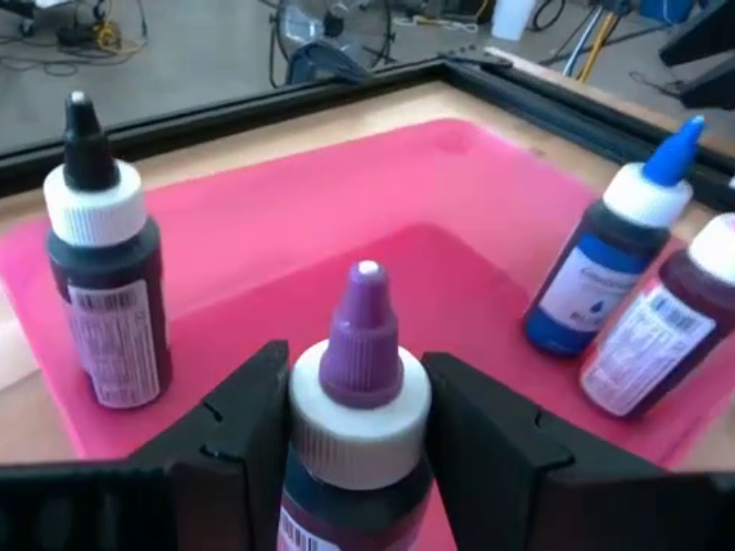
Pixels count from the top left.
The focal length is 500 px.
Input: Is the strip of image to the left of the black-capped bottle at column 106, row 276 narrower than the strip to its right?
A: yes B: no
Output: A
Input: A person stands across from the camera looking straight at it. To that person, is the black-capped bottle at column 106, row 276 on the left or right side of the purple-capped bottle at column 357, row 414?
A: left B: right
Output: B
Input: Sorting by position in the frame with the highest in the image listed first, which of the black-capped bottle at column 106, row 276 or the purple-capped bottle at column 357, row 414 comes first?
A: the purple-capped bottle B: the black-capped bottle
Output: B
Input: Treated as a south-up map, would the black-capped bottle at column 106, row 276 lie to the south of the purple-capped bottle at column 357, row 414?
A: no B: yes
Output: B
